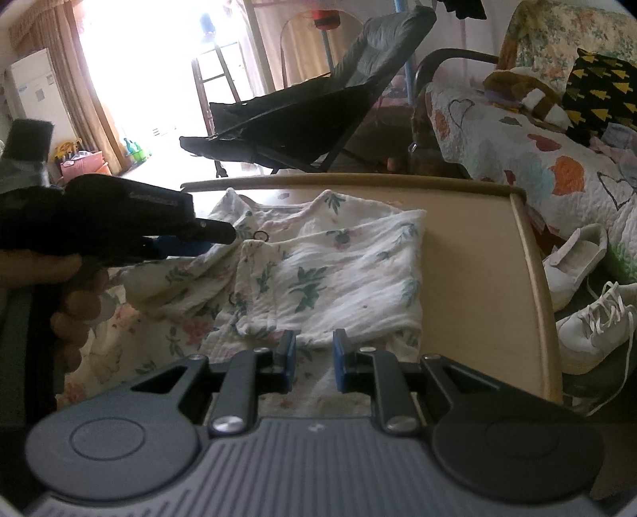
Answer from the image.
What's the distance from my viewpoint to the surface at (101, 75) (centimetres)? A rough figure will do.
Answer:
192
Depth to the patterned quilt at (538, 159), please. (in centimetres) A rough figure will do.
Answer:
50
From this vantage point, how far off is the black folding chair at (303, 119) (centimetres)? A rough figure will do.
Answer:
71
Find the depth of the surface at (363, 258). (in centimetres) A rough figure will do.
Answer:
23
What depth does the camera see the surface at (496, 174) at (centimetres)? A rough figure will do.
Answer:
67
